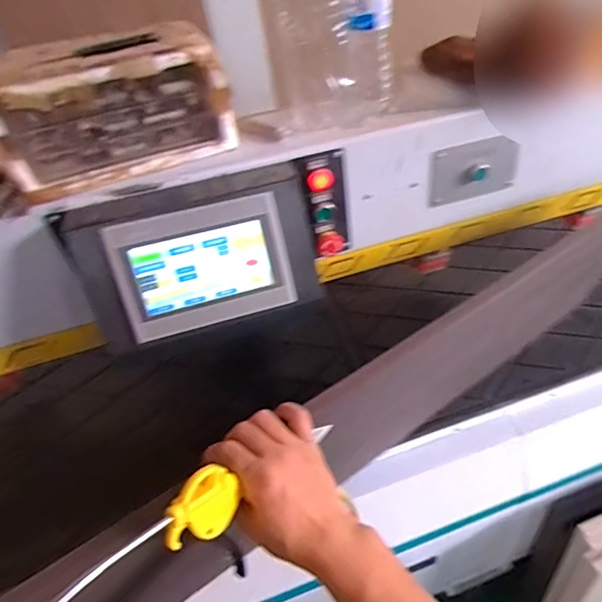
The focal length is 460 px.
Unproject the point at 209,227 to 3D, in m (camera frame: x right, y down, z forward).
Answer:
(-0.110, -0.091, 0.575)

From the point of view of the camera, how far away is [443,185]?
0.70 m

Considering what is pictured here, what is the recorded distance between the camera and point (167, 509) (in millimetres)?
361

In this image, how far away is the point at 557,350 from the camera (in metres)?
0.89

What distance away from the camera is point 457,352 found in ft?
2.12

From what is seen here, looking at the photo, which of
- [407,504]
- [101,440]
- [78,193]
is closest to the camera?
[78,193]

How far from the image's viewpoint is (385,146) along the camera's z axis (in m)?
0.64

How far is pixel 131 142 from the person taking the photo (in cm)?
59.2

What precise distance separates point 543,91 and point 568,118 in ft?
0.19

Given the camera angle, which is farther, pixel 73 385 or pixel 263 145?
pixel 73 385

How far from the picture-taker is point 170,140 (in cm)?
61.0

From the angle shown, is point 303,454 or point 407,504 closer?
point 303,454

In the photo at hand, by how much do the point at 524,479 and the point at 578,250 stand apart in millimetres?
462

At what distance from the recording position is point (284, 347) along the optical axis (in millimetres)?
1015

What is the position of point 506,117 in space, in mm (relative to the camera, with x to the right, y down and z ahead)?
(307, -275, 653)

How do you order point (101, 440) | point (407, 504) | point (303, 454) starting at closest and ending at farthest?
point (303, 454) → point (407, 504) → point (101, 440)

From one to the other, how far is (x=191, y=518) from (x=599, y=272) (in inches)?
32.19

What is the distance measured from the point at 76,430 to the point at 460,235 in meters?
0.81

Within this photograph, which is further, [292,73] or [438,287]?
[438,287]

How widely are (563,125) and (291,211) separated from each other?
455 mm

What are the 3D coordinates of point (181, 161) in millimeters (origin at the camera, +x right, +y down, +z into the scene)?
(-157, -186, 617)

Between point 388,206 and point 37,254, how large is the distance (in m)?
0.49

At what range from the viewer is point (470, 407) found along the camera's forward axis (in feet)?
2.74
